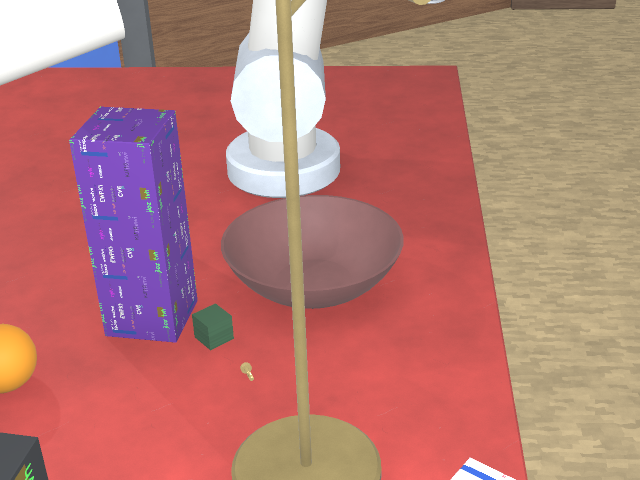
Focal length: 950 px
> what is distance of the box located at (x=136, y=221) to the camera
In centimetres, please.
82.0cm.
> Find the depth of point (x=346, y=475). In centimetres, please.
71.6cm.
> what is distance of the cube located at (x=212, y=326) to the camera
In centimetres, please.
86.3cm.
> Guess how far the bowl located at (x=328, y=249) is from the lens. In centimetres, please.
100.0cm.
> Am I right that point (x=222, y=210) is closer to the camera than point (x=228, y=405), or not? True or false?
False.
